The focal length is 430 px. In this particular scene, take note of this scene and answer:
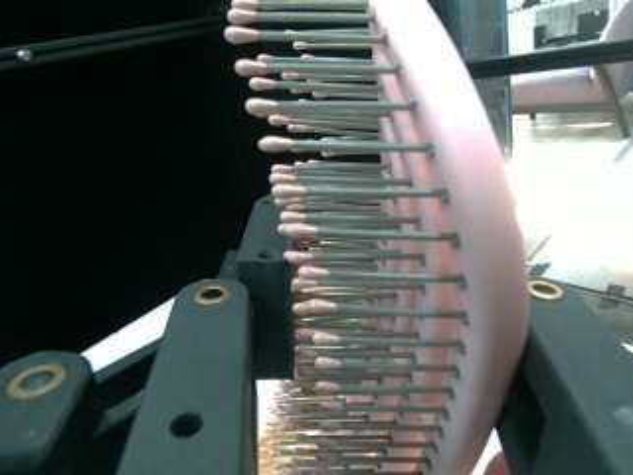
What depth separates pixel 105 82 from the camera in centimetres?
100.3

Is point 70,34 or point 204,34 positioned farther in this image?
point 204,34

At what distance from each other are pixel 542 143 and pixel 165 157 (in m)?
2.81

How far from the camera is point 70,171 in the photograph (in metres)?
1.00

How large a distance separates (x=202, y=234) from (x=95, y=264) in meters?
0.29

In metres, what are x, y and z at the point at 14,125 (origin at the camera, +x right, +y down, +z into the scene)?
(-0.637, -0.236, 0.910)

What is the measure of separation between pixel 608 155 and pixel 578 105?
543 millimetres

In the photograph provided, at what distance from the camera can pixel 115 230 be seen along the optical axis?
109.1 centimetres

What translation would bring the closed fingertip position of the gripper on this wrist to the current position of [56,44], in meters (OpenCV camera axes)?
(-0.561, -0.416, 0.799)

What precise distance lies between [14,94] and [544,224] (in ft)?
6.68

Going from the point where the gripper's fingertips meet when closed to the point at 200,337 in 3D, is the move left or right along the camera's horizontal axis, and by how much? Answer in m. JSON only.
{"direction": "left", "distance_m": 0.028}

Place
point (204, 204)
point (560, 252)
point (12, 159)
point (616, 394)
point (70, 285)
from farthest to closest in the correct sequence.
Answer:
point (560, 252) > point (204, 204) > point (70, 285) > point (12, 159) > point (616, 394)

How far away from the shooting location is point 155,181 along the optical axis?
1.13m

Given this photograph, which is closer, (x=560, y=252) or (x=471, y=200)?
(x=471, y=200)

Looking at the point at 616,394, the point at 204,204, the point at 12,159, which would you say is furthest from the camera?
the point at 204,204

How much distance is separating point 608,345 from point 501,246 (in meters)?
0.02

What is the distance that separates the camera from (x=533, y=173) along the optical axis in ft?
8.47

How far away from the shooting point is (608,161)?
8.120ft

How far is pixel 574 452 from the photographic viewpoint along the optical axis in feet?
0.17

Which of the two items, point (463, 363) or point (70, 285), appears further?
point (70, 285)

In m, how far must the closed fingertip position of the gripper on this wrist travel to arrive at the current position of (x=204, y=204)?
1.18

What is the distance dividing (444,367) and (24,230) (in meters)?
1.12

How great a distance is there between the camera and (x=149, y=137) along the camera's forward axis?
3.611 feet

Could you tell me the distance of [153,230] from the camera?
3.780 feet

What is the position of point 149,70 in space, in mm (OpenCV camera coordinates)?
(-412, -413, 1063)

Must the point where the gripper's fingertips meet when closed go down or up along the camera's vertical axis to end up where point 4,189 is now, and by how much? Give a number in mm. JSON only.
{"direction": "up", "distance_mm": 111}

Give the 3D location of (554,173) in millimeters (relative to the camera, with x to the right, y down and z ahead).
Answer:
(1406, -379, 2504)
